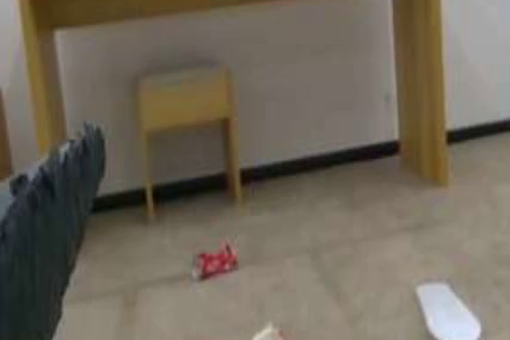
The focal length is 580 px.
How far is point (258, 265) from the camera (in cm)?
170.2
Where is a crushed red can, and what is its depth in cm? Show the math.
Position in the image: (207, 264)
Opposite edges: (192, 271), (235, 254)
Span in pixels = sqrt((235 - 192)^2 + (271 - 254)^2) = 46 px
Physical span ≈ 13.0 cm
Depth = focal length * physical span / span in pixels = 580 * 13.0 / 46 = 163.9 cm
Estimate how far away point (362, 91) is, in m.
2.503
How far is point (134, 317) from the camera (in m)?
1.497
